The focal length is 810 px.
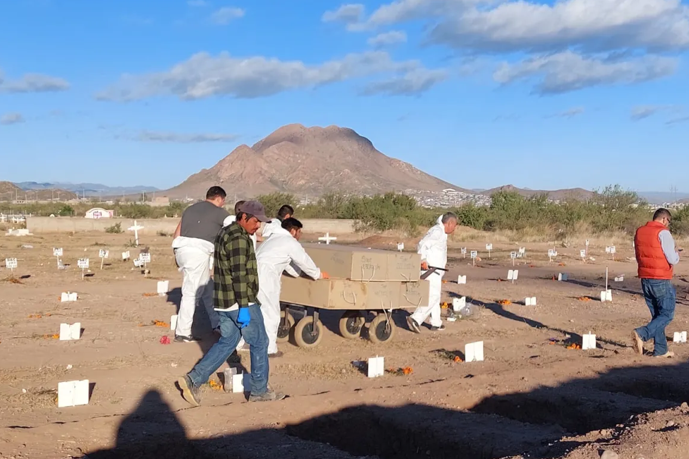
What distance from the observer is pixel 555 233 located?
155ft

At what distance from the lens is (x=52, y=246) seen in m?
36.4

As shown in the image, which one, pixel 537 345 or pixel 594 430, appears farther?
pixel 537 345

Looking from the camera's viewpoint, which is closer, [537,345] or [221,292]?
[221,292]

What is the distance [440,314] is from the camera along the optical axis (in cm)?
1510

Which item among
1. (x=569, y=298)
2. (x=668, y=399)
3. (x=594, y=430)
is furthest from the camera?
(x=569, y=298)

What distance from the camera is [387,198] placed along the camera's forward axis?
53361 mm

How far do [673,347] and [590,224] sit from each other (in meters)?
37.7

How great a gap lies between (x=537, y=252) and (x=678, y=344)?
2383 cm

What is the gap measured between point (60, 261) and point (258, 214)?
18227 millimetres

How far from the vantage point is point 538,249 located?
126 feet

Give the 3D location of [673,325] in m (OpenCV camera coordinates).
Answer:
(5.88, 1.72, 14.45)

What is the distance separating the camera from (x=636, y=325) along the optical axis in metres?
14.5

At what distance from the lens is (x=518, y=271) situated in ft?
83.1

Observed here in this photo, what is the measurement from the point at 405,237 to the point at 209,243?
33581mm

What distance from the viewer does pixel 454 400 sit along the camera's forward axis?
28.4 ft

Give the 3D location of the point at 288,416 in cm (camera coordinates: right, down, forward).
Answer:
(-56, 184, 800)

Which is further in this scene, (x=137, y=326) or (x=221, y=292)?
(x=137, y=326)

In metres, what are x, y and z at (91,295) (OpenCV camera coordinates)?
(-5.36, 1.40, 17.21)

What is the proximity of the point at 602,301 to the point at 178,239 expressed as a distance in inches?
394

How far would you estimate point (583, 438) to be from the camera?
625 cm

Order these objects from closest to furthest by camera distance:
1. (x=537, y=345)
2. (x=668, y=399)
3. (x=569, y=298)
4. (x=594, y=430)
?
1. (x=594, y=430)
2. (x=668, y=399)
3. (x=537, y=345)
4. (x=569, y=298)

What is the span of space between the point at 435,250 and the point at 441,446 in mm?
5975
